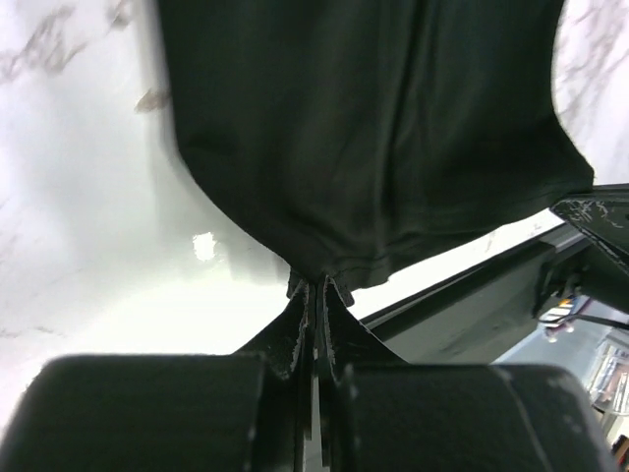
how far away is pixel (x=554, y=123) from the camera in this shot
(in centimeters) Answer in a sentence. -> Pixel (x=554, y=123) sits 26.2 cm from the camera.
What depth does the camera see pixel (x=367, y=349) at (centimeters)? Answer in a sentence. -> In camera coordinates, pixel (x=367, y=349) has a depth of 8.0 cm.
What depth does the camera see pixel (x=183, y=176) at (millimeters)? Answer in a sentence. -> The z-distance from the camera to pixel (x=183, y=176) is 145 mm.
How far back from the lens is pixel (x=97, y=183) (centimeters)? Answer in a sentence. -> Pixel (x=97, y=183) sits 12.9 cm from the camera.
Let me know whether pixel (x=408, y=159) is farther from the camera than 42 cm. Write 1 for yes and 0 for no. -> 0
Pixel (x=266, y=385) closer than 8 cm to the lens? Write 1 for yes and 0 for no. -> 1
